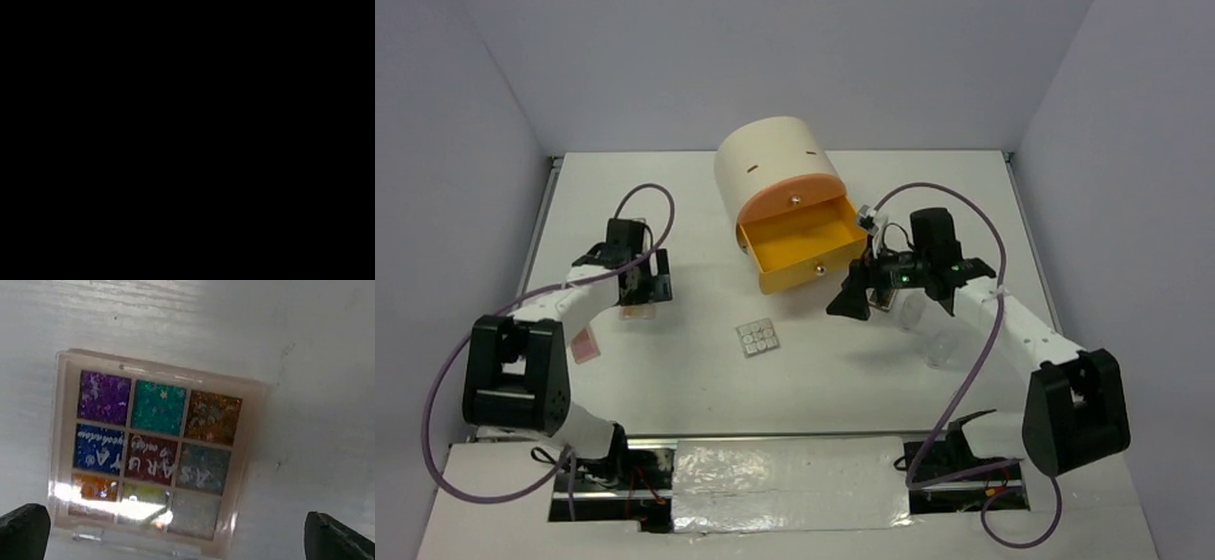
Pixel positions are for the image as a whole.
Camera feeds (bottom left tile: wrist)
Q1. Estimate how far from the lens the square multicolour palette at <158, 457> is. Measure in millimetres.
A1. ~174 mm

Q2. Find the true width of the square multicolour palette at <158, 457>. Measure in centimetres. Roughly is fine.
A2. ~7 cm

